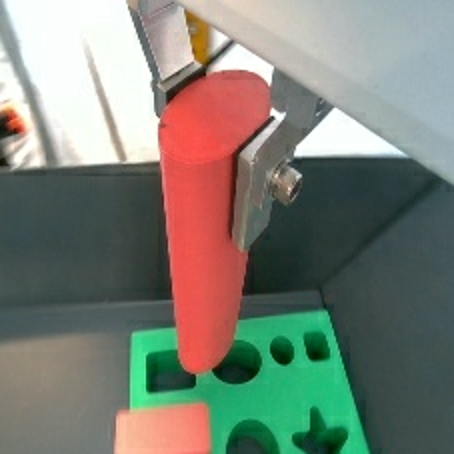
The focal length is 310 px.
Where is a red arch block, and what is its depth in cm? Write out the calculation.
Location: (159, 445)
Edge pixels: (114, 451), (210, 445)
Apparent size = √((210 - 114)² + (451 - 445)²) = 96 px
Real size ≈ 6.3 cm
Distance from the camera = focal length × real size / apparent size = 310 × 6.3 / 96 = 20.3 cm
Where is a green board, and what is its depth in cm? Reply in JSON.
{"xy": [331, 385], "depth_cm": 32.9}
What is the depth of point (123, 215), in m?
0.367
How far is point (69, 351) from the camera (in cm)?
39.7
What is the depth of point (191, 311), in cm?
17.4
